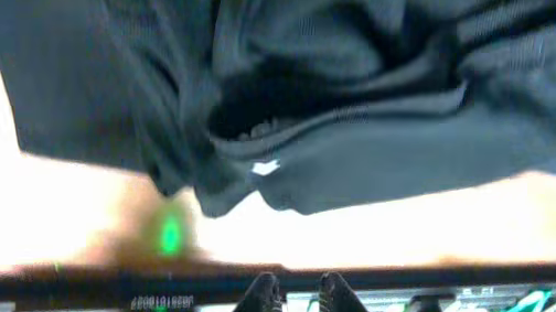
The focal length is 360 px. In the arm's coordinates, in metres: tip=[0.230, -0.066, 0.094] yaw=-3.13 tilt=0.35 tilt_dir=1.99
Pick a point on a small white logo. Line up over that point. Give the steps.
Small white logo: at (262, 168)
Going straight down, the gripper lands at: (275, 139)
Error right in the image ≈ -0.007 m
Error up in the image ≈ -0.016 m
Image right, in the arm's axes = (cos(yaw), sin(yaw)) = (cos(-3.13), sin(-3.13)) = (-1.000, -0.012)
Image up, in the arm's axes = (-sin(yaw), cos(yaw)) = (0.012, -1.000)
Move = error right * image right + error up * image up = -0.007 * (-1.000, -0.012) + (-0.016) * (0.012, -1.000) = (0.007, 0.016) m
New position = tip + move = (0.230, -0.066) + (0.007, 0.016) = (0.237, -0.050) m
Length of the move = sqrt(0.007^2 + 0.016^2) = 0.017 m
Already lined up (within 0.02 m)? 0.017 < 0.02, so yes
